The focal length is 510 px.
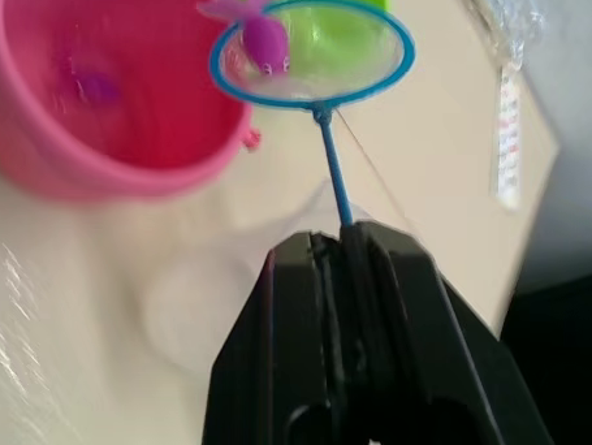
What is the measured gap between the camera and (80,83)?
0.249 m

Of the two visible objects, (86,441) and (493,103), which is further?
(493,103)

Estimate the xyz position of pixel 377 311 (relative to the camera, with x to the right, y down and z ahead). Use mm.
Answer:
(11, 12, 68)

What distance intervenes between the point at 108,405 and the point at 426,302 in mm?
228

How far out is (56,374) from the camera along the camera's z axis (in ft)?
0.782

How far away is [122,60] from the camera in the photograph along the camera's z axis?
0.253 meters

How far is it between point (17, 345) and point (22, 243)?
4.6 centimetres

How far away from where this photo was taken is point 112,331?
258mm

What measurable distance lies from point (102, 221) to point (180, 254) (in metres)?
0.046

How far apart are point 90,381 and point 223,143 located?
13.2 centimetres

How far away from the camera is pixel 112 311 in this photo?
0.853 ft

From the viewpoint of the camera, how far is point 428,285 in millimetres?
68

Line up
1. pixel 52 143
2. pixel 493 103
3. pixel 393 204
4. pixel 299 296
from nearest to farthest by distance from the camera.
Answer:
pixel 299 296
pixel 52 143
pixel 393 204
pixel 493 103

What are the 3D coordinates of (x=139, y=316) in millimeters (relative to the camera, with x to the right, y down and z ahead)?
(-82, 49, 268)

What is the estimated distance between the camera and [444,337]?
2.40 inches

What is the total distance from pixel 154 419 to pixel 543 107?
2.264 feet

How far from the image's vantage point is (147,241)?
0.909 feet

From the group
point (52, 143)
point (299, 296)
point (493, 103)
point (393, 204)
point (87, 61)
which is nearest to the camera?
point (299, 296)

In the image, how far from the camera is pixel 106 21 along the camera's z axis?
238mm

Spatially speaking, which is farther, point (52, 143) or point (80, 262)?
point (80, 262)

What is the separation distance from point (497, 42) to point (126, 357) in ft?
1.955

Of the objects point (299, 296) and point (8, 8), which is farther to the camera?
point (8, 8)

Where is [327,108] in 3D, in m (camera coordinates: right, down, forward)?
(0.012, -0.043, 0.194)
